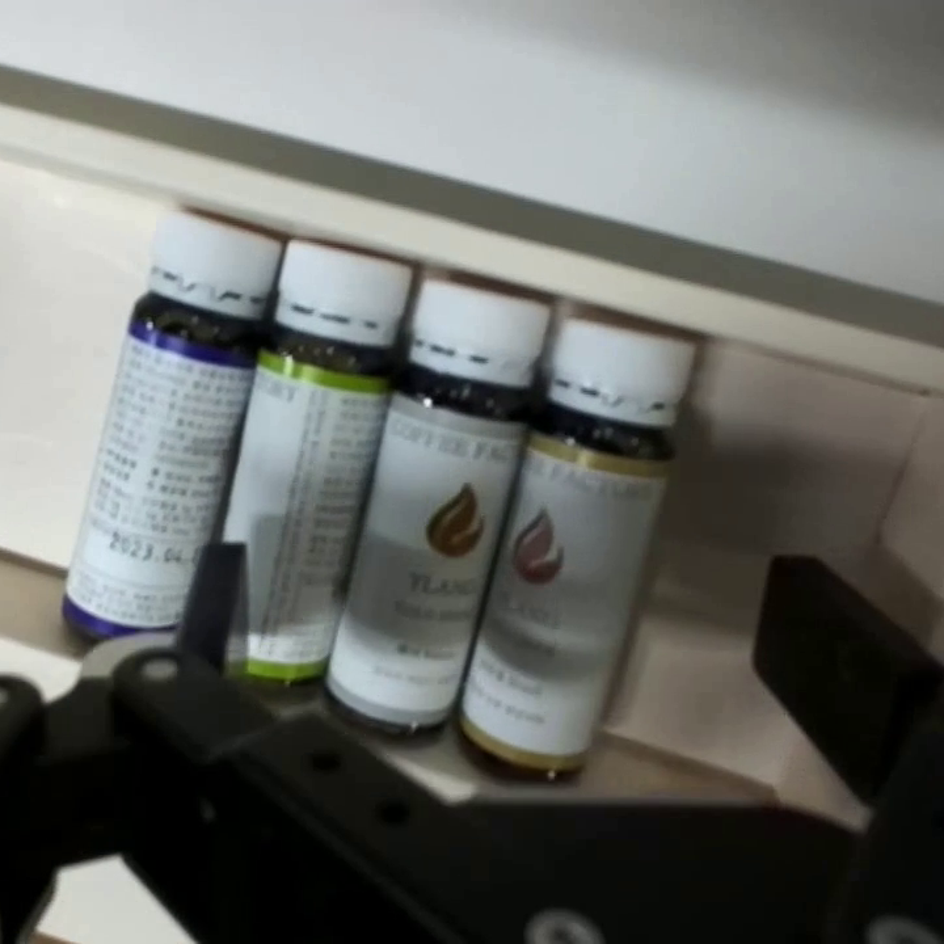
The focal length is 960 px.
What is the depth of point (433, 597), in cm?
17.0
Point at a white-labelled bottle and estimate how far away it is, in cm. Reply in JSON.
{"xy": [433, 551], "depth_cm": 16.8}
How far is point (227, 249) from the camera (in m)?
0.165
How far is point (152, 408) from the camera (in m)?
0.169
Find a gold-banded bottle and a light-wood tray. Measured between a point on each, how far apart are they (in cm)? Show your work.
Gold-banded bottle: at (572, 576), depth ≈ 16.6 cm
Light-wood tray: at (50, 137), depth ≈ 16.5 cm
Gap across the image ≈ 11.7 cm
Depth gap = 16.6 − 16.5 = 0.1 cm
Straight-line distance = √(gap across the image² + depth gap²) = √(11.7² + 0.1²) = 11.7 cm
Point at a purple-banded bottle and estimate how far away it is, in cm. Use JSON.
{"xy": [167, 446], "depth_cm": 17.0}
